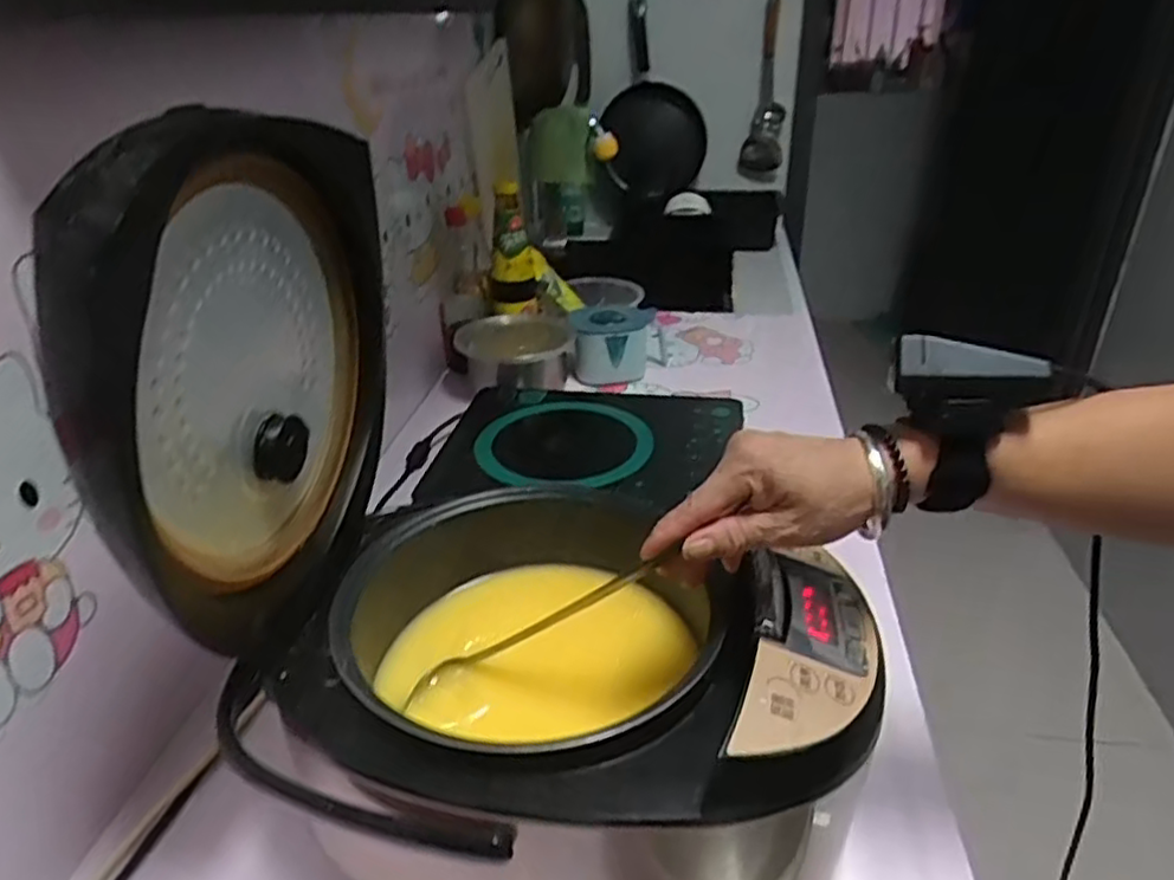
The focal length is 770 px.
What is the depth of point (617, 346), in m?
1.087
